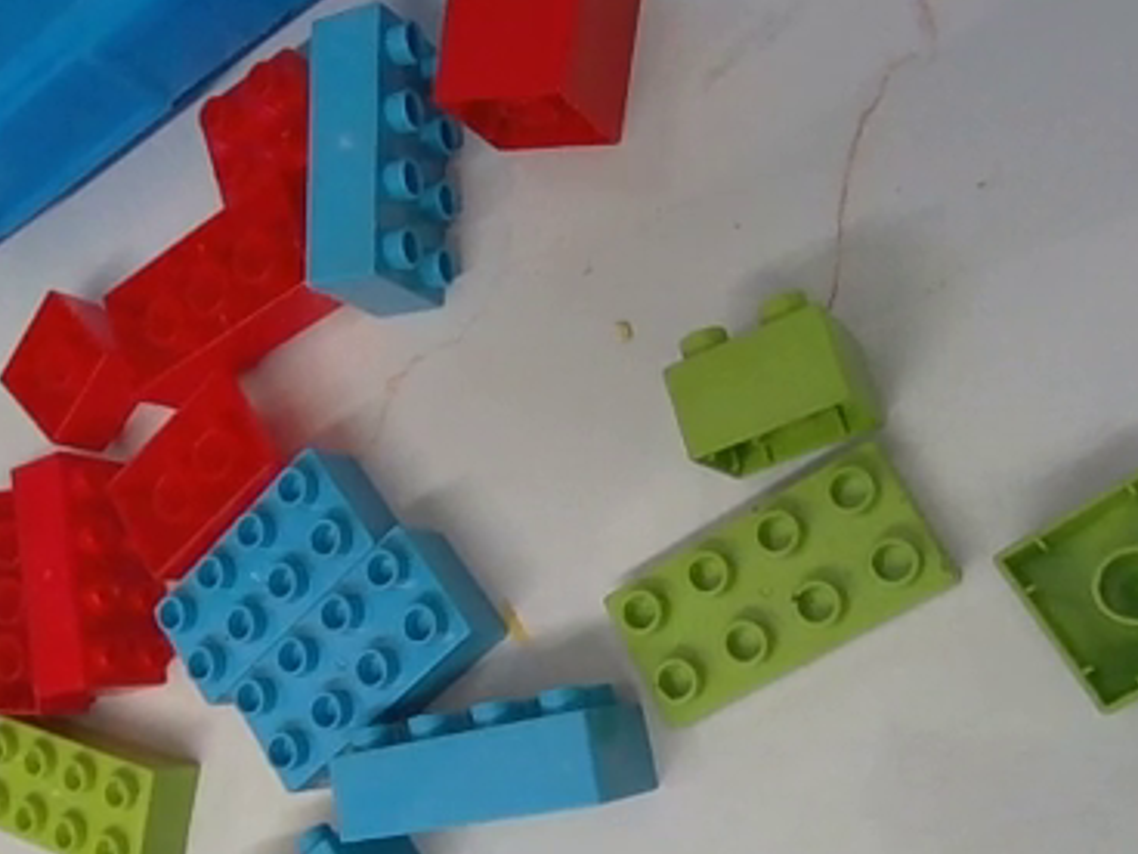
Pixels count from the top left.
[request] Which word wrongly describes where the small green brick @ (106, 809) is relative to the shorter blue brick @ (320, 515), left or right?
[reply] right
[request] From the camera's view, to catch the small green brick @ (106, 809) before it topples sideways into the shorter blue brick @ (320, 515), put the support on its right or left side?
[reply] right
